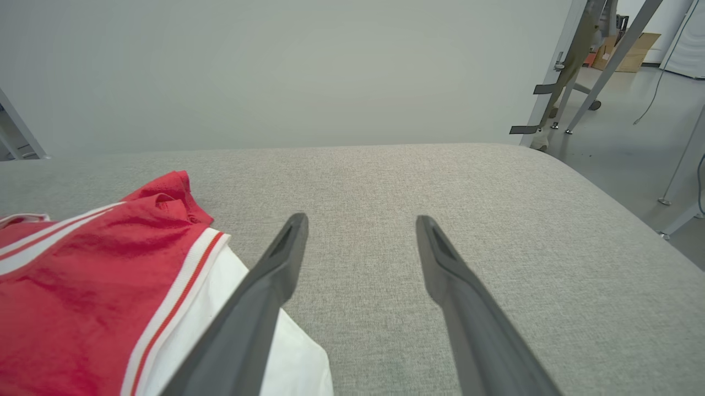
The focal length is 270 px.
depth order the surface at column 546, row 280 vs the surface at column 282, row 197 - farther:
surface at column 282, row 197
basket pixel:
no basket visible
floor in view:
yes
